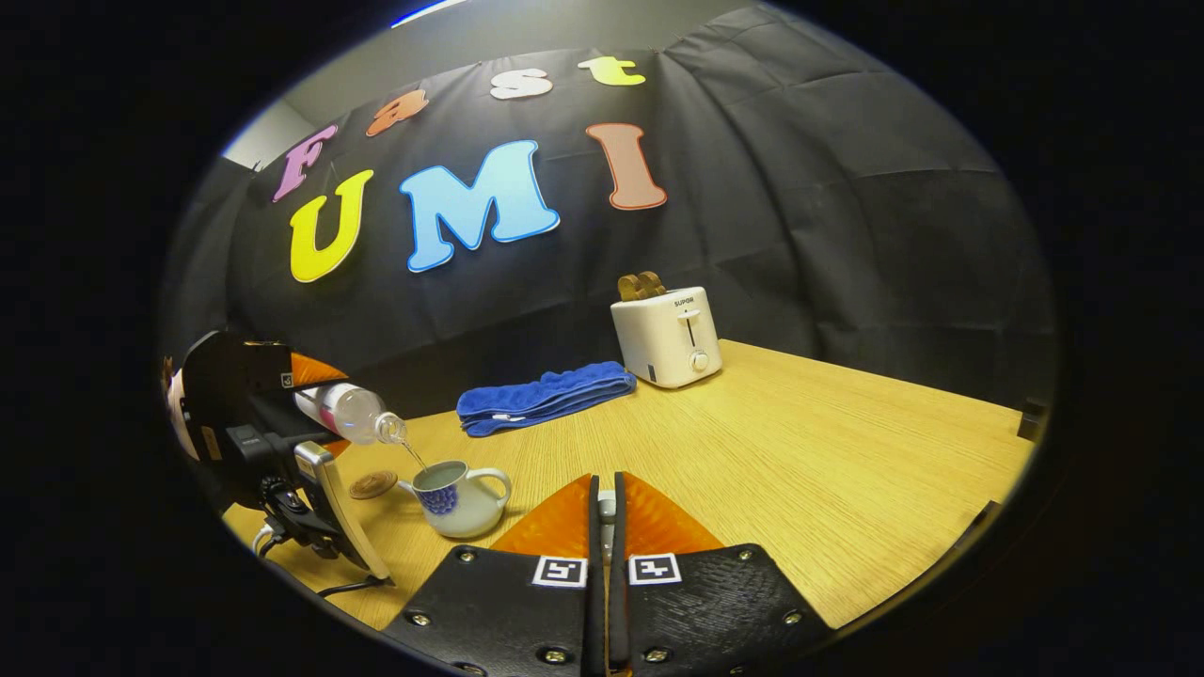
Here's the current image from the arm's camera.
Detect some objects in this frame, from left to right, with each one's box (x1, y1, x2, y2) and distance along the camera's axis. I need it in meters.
round wooden lid: [349, 470, 398, 499]; 0.291 m
blue letter M: [399, 140, 560, 273]; 0.603 m
blue towel: [456, 361, 636, 437]; 0.498 m
brown letter I: [586, 123, 667, 210]; 0.676 m
white toaster: [610, 287, 722, 388]; 0.460 m

